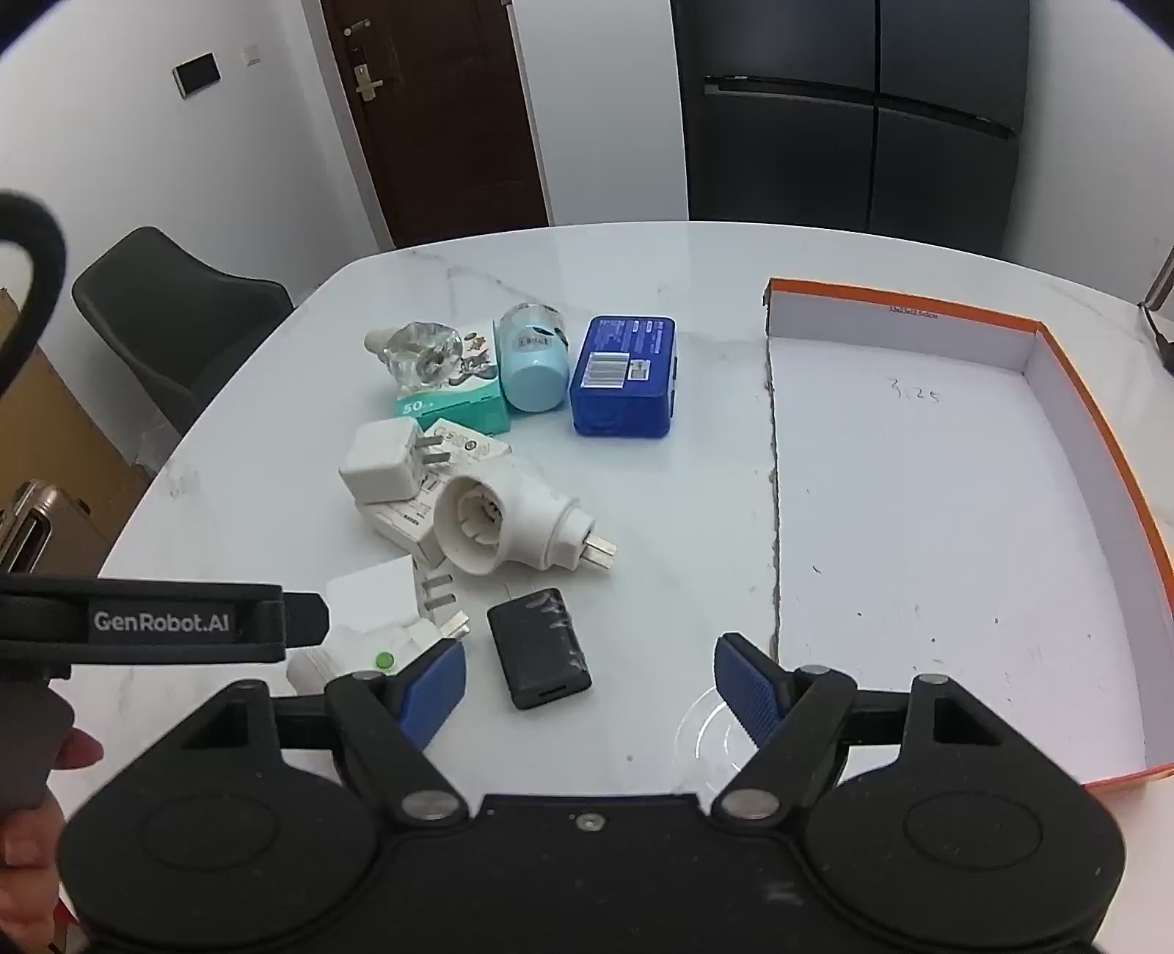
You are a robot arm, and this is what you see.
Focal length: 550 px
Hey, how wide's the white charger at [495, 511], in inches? 1.7 in.
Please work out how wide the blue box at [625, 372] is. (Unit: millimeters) 61 mm.
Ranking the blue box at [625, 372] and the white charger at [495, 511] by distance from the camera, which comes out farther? The blue box.
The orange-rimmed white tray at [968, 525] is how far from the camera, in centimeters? 25.3 cm.
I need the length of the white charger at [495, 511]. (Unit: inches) 2.8 in.
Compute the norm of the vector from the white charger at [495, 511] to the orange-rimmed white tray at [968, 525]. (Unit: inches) 10.1 in.
